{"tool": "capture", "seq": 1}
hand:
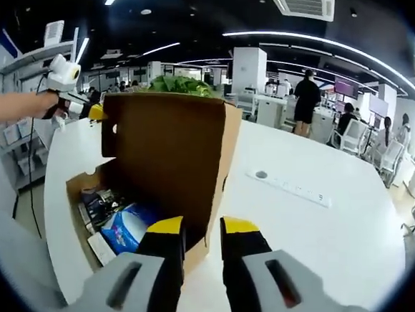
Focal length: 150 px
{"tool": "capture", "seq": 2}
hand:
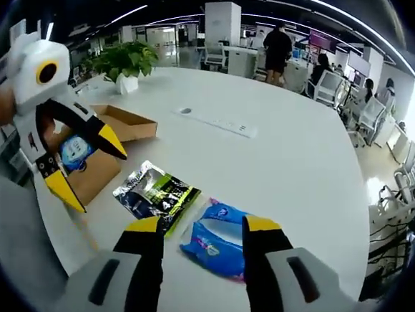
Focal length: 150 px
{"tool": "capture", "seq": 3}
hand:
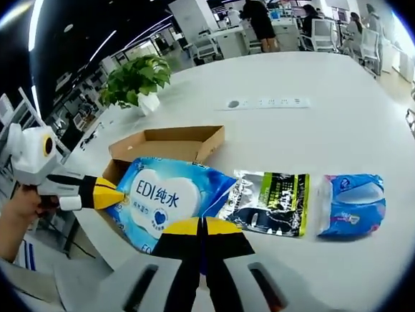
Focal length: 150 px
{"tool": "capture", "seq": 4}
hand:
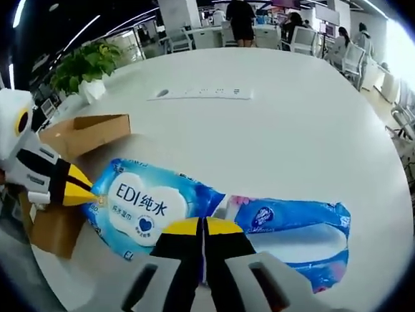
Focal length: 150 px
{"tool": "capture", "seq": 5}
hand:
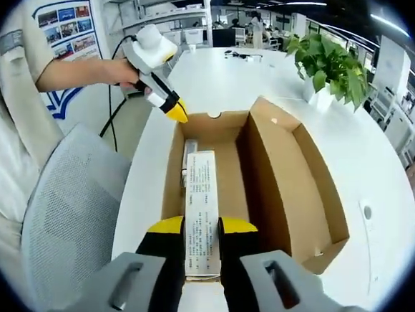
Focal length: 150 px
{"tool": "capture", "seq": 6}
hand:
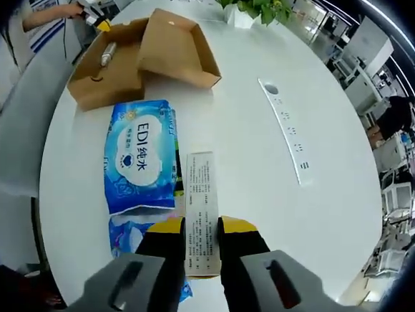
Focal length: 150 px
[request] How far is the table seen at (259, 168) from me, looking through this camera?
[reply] The table seen at (259, 168) lies at roughly 10.2 inches from the camera.
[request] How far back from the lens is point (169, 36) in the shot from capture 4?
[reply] The range from the camera to point (169, 36) in the shot from capture 4 is 94.3 inches.
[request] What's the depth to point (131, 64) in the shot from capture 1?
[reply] The estimated depth of point (131, 64) in the shot from capture 1 from the camera is 201.9 inches.
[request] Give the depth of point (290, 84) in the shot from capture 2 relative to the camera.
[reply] Measured from the camera, point (290, 84) in the shot from capture 2 is 88.9 inches away.
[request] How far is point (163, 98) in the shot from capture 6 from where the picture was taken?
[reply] By my estimate, point (163, 98) in the shot from capture 6 is 11.1 inches from the camera.
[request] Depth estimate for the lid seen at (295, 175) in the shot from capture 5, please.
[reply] In camera coordinates, the lid seen at (295, 175) in the shot from capture 5 has a depth of 9.2 inches.
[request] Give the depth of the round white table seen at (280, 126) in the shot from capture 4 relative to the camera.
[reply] In camera coordinates, the round white table seen at (280, 126) in the shot from capture 4 has a depth of 9.7 inches.
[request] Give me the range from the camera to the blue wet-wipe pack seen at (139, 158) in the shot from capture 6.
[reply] The blue wet-wipe pack seen at (139, 158) in the shot from capture 6 sits 7.7 inches from the camera.
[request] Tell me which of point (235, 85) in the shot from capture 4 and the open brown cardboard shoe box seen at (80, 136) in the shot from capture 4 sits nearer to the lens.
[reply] In the depth comparison of point (235, 85) in the shot from capture 4 and the open brown cardboard shoe box seen at (80, 136) in the shot from capture 4, the closer one is the open brown cardboard shoe box seen at (80, 136) in the shot from capture 4.
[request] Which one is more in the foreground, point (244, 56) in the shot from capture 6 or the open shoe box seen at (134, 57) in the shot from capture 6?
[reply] Depth-wise, of point (244, 56) in the shot from capture 6 and the open shoe box seen at (134, 57) in the shot from capture 6, the nearer is the open shoe box seen at (134, 57) in the shot from capture 6.
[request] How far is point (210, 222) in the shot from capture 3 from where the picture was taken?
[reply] Along the camera's viewing axis, point (210, 222) in the shot from capture 3 is 4.0 inches out.
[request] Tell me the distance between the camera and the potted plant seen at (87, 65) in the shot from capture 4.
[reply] The z-distance from the camera to the potted plant seen at (87, 65) in the shot from capture 4 is 15.3 inches.
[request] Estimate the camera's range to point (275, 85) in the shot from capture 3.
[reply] Point (275, 85) in the shot from capture 3 appears at a camera distance of 18.4 inches.
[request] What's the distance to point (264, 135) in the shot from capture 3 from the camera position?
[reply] Looking through the camera, point (264, 135) in the shot from capture 3 is about 13.8 inches away.
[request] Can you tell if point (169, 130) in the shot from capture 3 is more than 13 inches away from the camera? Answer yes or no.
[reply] yes
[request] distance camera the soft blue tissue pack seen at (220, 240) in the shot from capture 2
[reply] The camera sees the soft blue tissue pack seen at (220, 240) in the shot from capture 2 at a depth of 7.0 inches.
